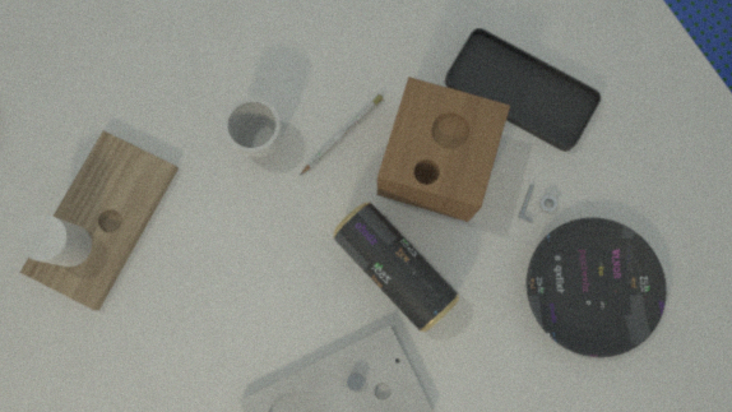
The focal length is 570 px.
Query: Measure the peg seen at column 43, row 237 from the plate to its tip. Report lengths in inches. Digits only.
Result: 1.9
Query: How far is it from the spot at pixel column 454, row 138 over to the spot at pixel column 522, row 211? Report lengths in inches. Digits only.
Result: 4.6
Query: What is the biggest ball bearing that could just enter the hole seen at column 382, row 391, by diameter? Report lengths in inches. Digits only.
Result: 0.7
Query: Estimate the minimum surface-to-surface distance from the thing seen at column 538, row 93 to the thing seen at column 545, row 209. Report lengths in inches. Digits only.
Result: 2.1
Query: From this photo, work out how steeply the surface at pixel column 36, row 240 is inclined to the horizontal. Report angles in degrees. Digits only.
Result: 0
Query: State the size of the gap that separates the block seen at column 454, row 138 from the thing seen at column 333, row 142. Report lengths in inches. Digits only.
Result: 0.9
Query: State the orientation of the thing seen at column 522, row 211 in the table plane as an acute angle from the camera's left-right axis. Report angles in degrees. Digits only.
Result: 68
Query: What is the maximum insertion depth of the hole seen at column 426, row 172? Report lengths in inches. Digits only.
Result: 1.3
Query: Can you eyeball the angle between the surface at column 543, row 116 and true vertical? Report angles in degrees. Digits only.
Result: 90
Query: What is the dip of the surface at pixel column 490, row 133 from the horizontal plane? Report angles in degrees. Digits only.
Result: 0
